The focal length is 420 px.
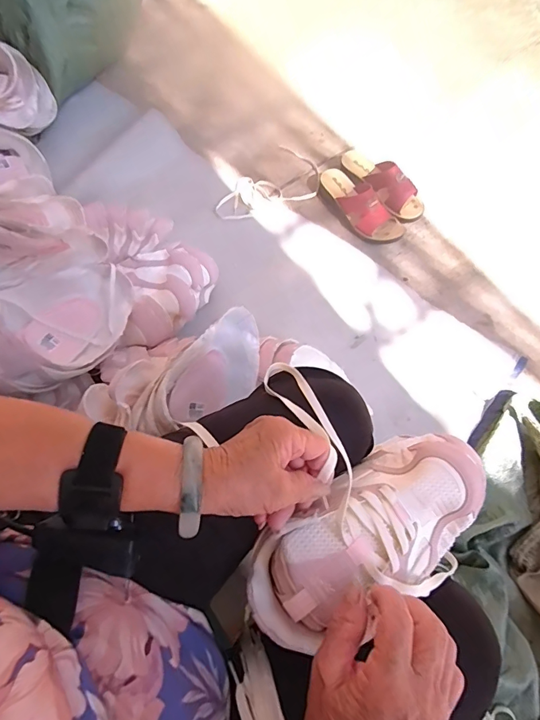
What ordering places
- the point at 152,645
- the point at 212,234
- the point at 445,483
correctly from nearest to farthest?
the point at 152,645 < the point at 445,483 < the point at 212,234

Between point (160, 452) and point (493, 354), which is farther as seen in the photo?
point (493, 354)

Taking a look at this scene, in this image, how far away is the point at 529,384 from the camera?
2.656 feet

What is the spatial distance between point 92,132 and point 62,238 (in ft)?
1.894

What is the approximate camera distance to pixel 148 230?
2.562 ft

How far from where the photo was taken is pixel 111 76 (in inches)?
40.77

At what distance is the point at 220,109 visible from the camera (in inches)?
40.66

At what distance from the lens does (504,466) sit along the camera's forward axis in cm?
74.3

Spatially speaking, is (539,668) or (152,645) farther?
(539,668)

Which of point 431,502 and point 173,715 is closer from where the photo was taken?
point 173,715

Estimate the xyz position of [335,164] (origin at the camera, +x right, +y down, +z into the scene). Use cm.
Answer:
(15.4, -45.8, 98.5)

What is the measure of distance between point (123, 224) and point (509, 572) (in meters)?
0.875

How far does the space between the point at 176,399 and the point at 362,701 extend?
1.408ft

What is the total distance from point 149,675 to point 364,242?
841 millimetres

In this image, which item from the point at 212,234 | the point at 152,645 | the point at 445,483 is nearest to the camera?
the point at 152,645

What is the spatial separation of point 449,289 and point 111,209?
687 millimetres

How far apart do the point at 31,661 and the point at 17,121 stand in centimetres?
102.1

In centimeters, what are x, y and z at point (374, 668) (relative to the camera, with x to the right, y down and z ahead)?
(6.1, 17.9, 24.4)

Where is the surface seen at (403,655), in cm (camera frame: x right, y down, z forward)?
(7.8, 17.2, 24.4)

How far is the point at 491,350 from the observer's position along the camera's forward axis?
0.838m

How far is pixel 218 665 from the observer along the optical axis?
33.0 cm

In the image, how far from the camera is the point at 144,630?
11.30 inches

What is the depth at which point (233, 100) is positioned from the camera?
1.037 meters
